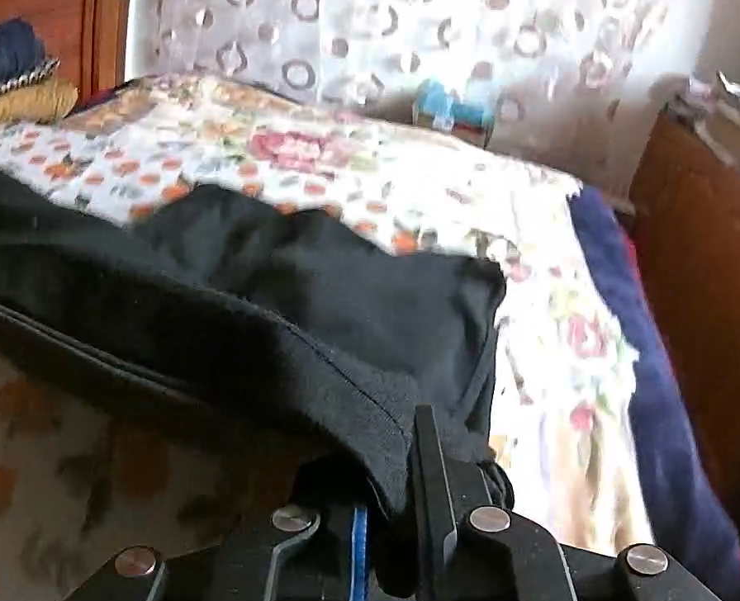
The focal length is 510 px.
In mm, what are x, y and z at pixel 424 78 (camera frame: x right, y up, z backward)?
(210, 880, -1892)

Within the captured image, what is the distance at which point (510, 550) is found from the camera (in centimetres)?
6.6

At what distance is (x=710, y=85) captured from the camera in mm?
1622

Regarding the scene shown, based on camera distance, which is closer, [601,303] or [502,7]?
[601,303]

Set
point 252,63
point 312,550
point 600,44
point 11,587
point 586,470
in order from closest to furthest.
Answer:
point 312,550, point 11,587, point 586,470, point 600,44, point 252,63

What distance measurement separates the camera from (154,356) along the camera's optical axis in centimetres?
10.4

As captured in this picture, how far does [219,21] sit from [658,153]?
1865 millimetres

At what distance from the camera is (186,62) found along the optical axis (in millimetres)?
1969

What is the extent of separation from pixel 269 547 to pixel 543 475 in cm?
60.9

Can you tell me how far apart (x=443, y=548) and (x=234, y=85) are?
1642 millimetres

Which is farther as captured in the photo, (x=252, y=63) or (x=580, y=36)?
(x=252, y=63)

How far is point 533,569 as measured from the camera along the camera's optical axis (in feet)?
0.20

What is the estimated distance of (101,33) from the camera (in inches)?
45.20

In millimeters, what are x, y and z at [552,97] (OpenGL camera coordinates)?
(711, 796, -1816)

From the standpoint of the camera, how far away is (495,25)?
171.4 cm

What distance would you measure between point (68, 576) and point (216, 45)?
2.16m

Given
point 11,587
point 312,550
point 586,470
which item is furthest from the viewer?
point 586,470

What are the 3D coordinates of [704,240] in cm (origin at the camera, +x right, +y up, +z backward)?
(104.8, 18.5, -136.0)

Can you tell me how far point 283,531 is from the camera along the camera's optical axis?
0.244ft

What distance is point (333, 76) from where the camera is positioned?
1.94 m

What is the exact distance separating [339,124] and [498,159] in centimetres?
46.9

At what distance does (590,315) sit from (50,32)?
1.40 meters

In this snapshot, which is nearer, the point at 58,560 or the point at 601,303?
the point at 58,560
